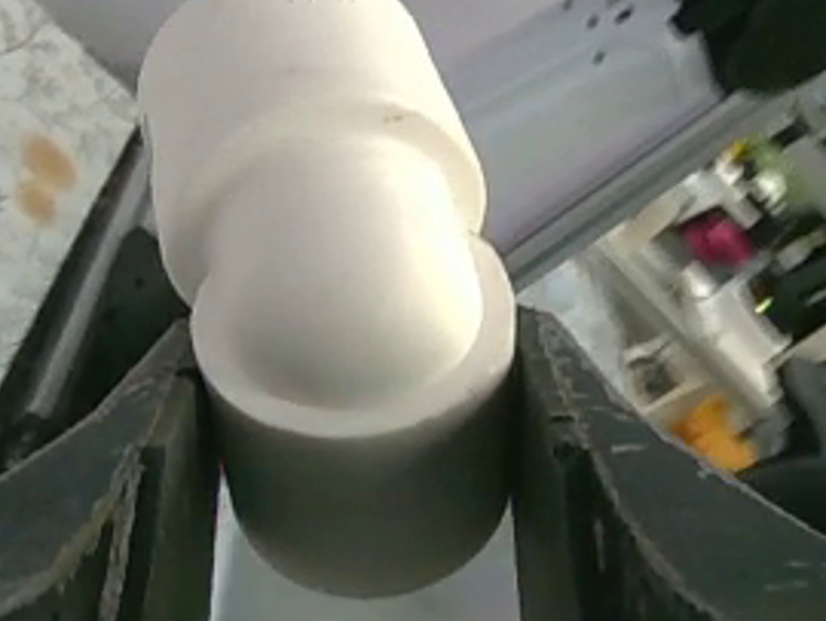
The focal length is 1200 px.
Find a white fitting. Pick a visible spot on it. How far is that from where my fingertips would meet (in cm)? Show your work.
Where the fingertips would meet: at (369, 336), depth ≈ 14.9 cm
White fitting: at (316, 175), depth ≈ 12.4 cm
Forward = object depth - fingertip depth = 12.4 - 14.9 = -2.5 cm
Right of the fingertips ≈ -0.5 cm
Down from the fingertips ≈ -2.0 cm
Total distance = √(forward² + right² + down²) = √((-2.5)² + (-0.5)² + (-2.0)²) = 3.2 cm
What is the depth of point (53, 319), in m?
0.615
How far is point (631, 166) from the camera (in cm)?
91.0
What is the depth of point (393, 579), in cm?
12.3
